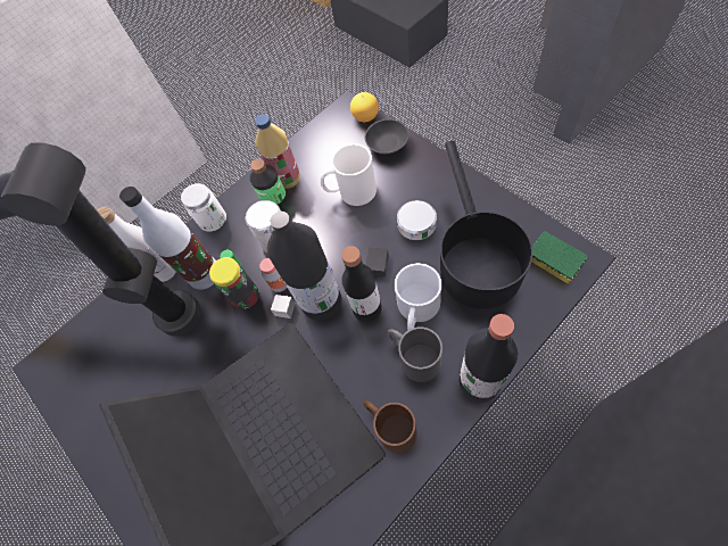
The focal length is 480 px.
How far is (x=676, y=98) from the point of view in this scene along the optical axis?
6.566 feet

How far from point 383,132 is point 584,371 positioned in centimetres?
101.9

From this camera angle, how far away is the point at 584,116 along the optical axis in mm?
1872

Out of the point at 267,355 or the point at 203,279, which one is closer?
the point at 267,355

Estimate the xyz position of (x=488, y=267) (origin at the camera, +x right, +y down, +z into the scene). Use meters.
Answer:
(0.256, -0.011, 0.976)

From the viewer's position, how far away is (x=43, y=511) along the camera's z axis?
5.126 feet

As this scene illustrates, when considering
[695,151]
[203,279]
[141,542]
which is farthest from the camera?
[695,151]

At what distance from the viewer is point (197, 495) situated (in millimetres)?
748

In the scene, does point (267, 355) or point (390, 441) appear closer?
point (390, 441)

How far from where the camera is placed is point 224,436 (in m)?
0.87

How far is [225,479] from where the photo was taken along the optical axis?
2.634ft

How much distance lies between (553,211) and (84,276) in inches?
74.97

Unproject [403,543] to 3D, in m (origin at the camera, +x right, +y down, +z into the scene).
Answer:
(0.115, 0.794, 1.397)

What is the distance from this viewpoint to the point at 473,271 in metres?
0.98

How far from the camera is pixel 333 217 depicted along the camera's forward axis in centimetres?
108.3

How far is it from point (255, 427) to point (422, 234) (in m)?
0.51

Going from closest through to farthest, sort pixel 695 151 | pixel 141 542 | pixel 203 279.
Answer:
pixel 141 542, pixel 203 279, pixel 695 151

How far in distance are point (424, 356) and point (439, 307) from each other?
0.11 metres

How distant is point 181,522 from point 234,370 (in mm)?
295

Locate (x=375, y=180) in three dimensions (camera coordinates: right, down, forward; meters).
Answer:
(0.028, -0.218, 1.116)

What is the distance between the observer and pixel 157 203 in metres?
2.09

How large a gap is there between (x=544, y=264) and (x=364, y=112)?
0.56m

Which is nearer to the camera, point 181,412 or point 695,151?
point 181,412
